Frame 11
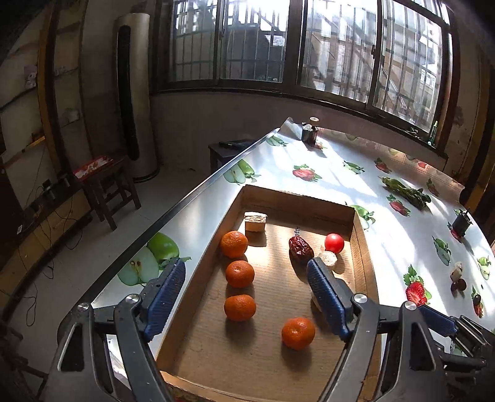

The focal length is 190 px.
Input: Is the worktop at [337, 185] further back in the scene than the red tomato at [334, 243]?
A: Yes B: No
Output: A
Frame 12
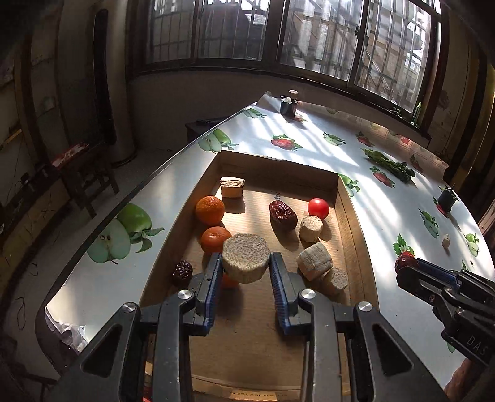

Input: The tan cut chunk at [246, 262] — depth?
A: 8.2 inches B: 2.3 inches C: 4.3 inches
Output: C
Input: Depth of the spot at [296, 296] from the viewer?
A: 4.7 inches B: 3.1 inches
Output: B
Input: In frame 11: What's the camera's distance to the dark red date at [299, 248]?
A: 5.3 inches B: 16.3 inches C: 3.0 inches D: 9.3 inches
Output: D
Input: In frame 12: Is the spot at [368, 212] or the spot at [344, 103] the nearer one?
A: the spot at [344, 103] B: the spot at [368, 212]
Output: B
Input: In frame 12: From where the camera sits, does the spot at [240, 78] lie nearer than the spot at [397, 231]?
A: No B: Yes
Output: A
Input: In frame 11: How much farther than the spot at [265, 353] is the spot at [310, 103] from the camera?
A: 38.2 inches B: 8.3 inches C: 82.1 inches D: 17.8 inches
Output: A
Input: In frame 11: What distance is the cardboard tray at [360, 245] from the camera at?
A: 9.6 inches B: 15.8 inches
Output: A
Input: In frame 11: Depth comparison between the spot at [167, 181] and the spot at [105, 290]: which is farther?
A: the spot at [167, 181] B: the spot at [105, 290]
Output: A
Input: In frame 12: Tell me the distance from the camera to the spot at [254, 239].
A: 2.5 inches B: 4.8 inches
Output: B
